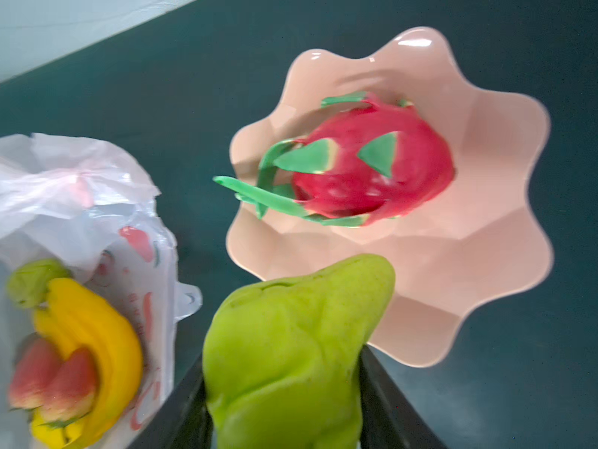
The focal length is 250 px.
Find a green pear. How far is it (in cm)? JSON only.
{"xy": [286, 350], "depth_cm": 7.8}
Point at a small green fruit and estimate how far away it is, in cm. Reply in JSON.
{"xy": [30, 282], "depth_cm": 35.1}
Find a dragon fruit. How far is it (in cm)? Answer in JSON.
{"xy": [372, 174], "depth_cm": 17.6}
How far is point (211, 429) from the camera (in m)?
0.088
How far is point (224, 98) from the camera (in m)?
0.336
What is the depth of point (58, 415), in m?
0.265
